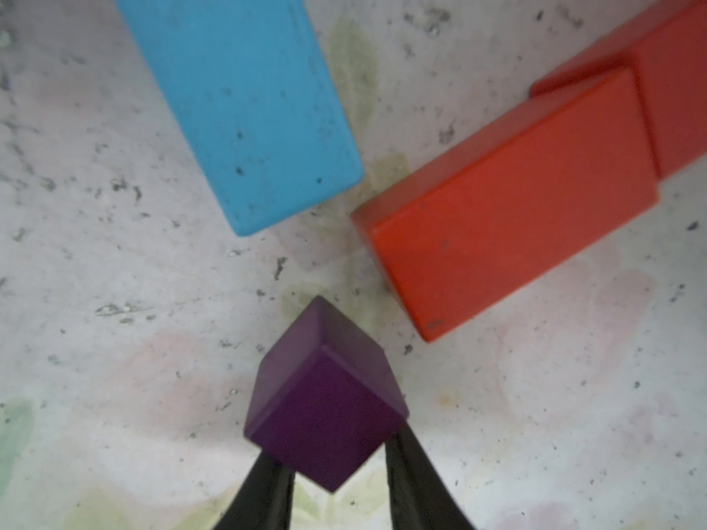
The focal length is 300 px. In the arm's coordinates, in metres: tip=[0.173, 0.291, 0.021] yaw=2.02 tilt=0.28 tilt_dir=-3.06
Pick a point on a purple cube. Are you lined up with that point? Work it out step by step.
Purple cube: pixel (321, 394)
Spot straight below the gripper: (340, 430)
Gap right in the image ~ -0.007 m
Gap up in the image ~ 0.027 m
Image right, in the arm's axes = (cos(yaw), sin(yaw)) = (cos(2.02), sin(2.02)) = (-0.434, 0.901)
Image up, in the arm's axes = (-sin(yaw), cos(yaw)) = (-0.901, -0.434)
Move = gap right * image right + gap up * image up = -0.007 * (-0.434, 0.901) + 0.027 * (-0.901, -0.434) = (-0.021, -0.018) m
Goal = tip + move = (0.173, 0.291) + (-0.021, -0.018) = (0.152, 0.273) m
Length of the move = sqrt((-0.021)**2 + (-0.018)**2) = 0.028 m
Lined up (within 0.02 m)? 0.028 >= 0.02, so no
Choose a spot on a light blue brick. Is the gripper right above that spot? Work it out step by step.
Light blue brick: pixel (248, 115)
Spot straight below the gripper: (340, 430)
Gap right in the image ~ -0.020 m
Gap up in the image ~ 0.082 m
Image right, in the arm's axes = (cos(yaw), sin(yaw)) = (cos(2.02), sin(2.02)) = (-0.434, 0.901)
Image up, in the arm's axes = (-sin(yaw), cos(yaw)) = (-0.901, -0.434)
Move = gap right * image right + gap up * image up = -0.020 * (-0.434, 0.901) + 0.082 * (-0.901, -0.434) = (-0.065, -0.054) m
Goal = tip + move = (0.173, 0.291) + (-0.065, -0.054) = (0.108, 0.237) m
Length of the move = sqrt((-0.065)**2 + (-0.054)**2) = 0.085 m
Lined up (within 0.02 m)? 0.085 >= 0.02, so no
